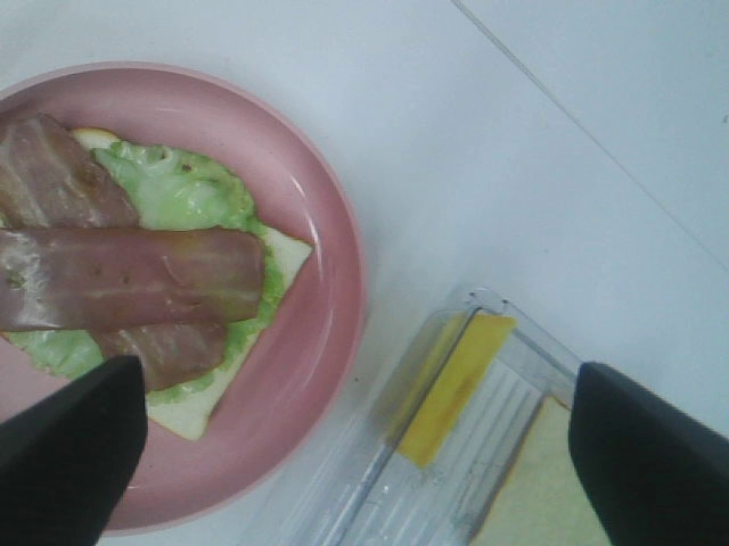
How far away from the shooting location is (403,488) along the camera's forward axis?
1.086 feet

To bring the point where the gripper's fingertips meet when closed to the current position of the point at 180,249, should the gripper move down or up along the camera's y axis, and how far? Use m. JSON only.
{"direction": "up", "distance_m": 0.033}

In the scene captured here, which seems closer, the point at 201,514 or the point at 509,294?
the point at 201,514

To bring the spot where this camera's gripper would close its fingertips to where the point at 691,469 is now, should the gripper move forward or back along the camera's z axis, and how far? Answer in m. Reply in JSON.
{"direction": "back", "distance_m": 0.036}

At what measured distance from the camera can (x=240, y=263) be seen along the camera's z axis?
0.871ft

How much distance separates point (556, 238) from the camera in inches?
14.79

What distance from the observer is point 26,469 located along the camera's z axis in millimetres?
78

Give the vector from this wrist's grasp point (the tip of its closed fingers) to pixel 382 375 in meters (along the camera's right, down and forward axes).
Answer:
(0.010, 0.039, 0.207)

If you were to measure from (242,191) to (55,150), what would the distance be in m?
0.079

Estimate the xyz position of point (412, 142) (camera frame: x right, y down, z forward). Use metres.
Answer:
(0.028, -0.066, 0.338)

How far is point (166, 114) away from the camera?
0.908ft

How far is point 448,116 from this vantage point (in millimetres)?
347

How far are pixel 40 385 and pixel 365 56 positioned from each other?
0.775 ft

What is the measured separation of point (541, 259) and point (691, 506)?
0.971ft

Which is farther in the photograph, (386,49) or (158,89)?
(386,49)

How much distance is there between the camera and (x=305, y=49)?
0.314 m

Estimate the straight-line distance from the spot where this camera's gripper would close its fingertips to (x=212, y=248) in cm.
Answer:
16.1

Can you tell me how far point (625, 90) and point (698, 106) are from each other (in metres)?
0.071

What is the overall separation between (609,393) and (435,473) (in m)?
0.254

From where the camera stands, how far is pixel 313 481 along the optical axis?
0.311m

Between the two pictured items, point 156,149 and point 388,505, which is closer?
point 156,149

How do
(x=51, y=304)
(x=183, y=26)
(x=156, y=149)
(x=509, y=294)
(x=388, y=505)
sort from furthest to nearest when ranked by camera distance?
(x=509, y=294) → (x=388, y=505) → (x=183, y=26) → (x=156, y=149) → (x=51, y=304)

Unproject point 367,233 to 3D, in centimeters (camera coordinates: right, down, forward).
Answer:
(0.1, -1.1, 32.6)

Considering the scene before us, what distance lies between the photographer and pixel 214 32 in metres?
0.296

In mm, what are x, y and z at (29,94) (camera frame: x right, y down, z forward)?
(-140, -66, 241)

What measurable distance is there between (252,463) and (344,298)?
9.2 cm

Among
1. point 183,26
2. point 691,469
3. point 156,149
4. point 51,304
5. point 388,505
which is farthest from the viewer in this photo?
point 388,505
